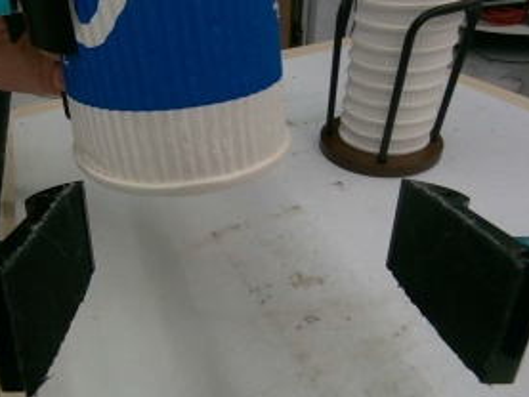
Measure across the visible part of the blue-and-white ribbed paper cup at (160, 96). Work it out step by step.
Actual size ≈ 5.9 cm
Edge pixels: (69, 96), (281, 96)
Apparent size = 281 - 69 = 212 px
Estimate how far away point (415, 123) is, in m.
0.336
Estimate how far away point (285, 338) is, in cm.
23.3
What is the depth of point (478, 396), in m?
0.200
